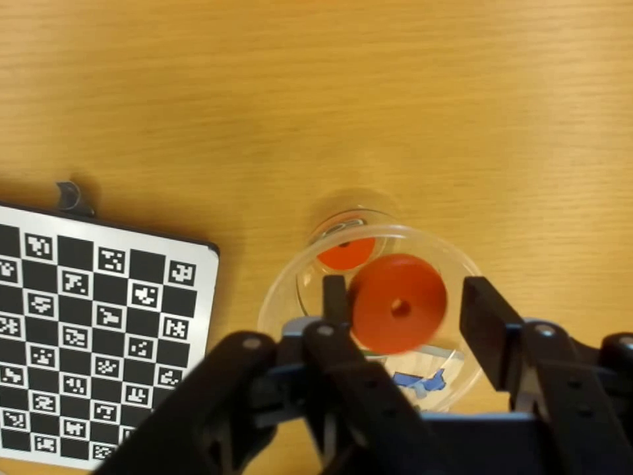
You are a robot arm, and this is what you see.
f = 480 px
- Which object lies further away from the lens, the point at x=169, y=375 or the holed disc at pixel x=395, y=284?
- The point at x=169, y=375
- How far into the scene is the point at x=489, y=359, counting from the camera?
- Approximately 0.141 m
- What's the straight distance from the holed disc at pixel x=395, y=284 over to the point at x=489, y=359?
- Approximately 0.040 m
